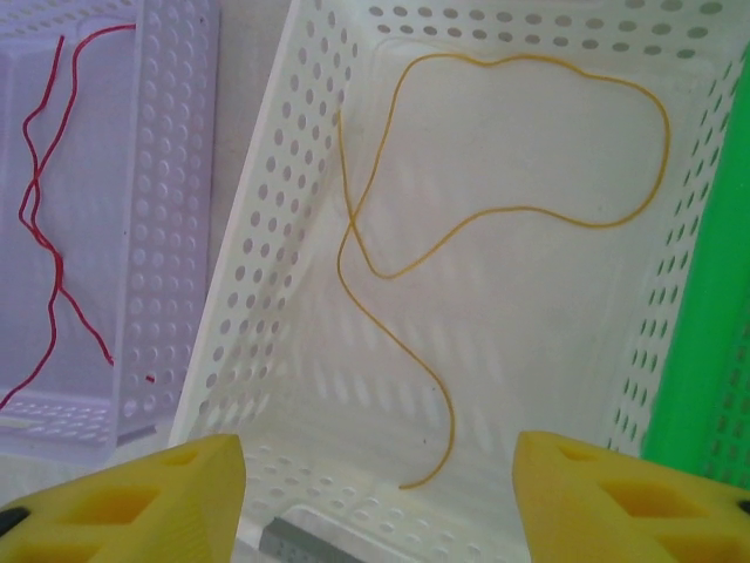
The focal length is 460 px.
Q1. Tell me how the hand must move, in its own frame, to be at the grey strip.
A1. Left by 4.0 centimeters, then down by 12.6 centimeters, then forward by 6.7 centimeters

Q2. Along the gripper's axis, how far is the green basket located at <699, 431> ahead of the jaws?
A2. 4.5 centimeters

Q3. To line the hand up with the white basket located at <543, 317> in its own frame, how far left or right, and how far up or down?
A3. Right by 9.3 centimeters, then down by 5.6 centimeters

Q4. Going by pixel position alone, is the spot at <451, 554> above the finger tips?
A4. No

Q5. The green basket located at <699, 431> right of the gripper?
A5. Yes

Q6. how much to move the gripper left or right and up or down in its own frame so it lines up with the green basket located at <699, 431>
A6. Right by 10.6 centimeters, then down by 3.7 centimeters

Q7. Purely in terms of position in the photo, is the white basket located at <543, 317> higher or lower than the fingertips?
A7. Higher

